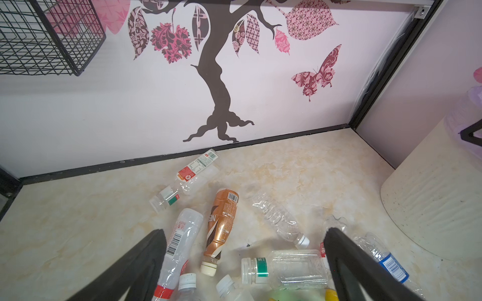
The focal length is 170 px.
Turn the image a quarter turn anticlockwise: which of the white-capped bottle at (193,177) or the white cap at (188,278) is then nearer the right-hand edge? the white cap
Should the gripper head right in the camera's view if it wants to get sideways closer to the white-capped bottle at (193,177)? no
